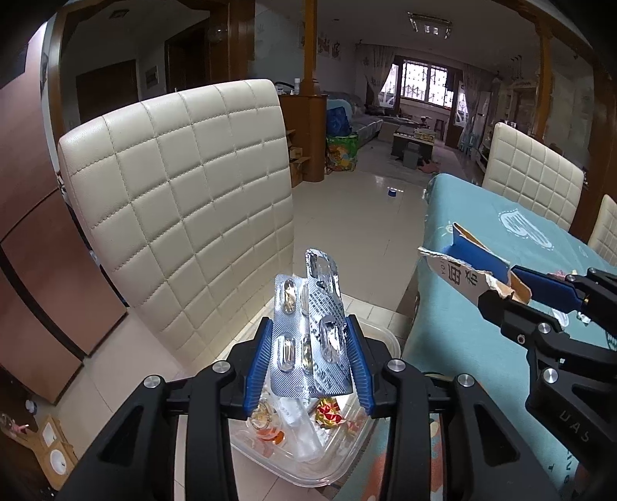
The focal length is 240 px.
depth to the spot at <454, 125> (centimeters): 394.0
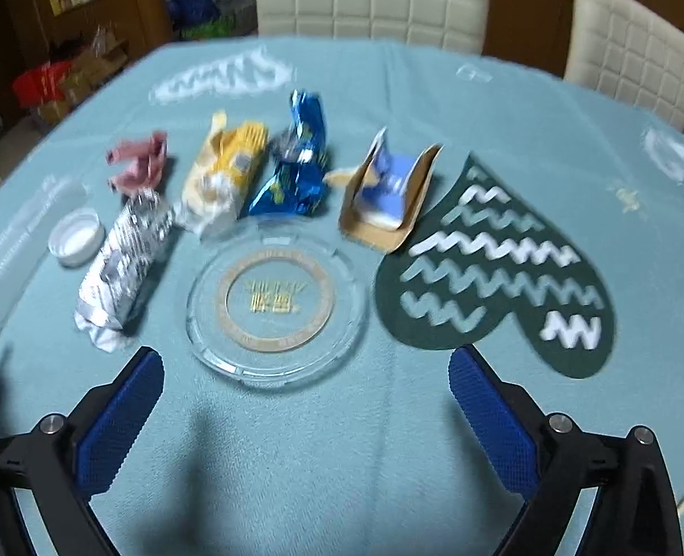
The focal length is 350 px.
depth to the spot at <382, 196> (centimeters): 19.1
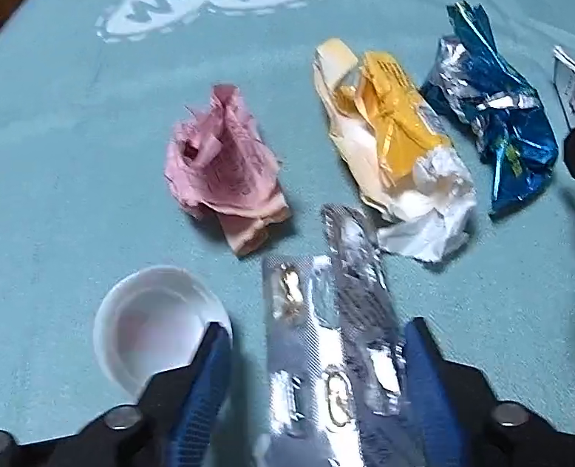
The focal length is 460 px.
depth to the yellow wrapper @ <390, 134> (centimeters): 15.2
